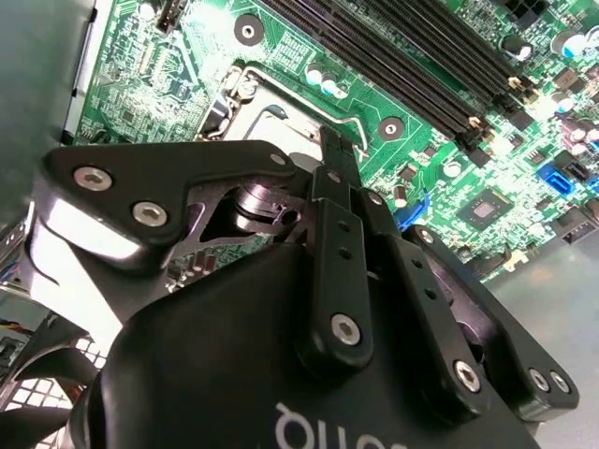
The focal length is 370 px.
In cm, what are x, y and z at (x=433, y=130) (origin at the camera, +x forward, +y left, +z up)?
(17.1, -6.3, 4.3)

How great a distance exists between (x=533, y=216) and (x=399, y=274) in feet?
0.478

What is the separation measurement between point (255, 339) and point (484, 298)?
0.079 m

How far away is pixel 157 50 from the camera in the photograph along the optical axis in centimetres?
15.4

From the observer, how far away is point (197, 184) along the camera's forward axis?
92 millimetres

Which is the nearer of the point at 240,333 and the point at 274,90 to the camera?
the point at 240,333

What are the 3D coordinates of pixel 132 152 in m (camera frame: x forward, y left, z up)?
(0.087, 0.039, 0.017)

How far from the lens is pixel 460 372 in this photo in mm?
73

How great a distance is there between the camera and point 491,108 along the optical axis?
156mm

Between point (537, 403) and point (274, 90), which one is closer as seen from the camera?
point (537, 403)

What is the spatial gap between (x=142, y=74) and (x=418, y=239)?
5.30 inches

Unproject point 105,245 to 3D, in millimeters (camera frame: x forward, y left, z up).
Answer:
(71, 37, -4)

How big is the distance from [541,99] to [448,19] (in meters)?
0.049

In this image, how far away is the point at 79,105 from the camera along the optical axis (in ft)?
0.586

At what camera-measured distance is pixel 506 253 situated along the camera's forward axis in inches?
7.84

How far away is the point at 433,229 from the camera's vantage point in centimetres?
20.8

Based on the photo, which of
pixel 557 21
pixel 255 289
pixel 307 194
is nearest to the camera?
pixel 255 289

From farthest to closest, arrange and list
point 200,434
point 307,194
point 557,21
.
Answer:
point 557,21, point 307,194, point 200,434

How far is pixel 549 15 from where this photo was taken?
5.51 inches

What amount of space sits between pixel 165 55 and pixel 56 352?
14.1cm

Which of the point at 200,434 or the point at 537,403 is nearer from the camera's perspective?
the point at 200,434

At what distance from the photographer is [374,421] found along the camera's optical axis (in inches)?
2.56

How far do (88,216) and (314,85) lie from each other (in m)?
0.118
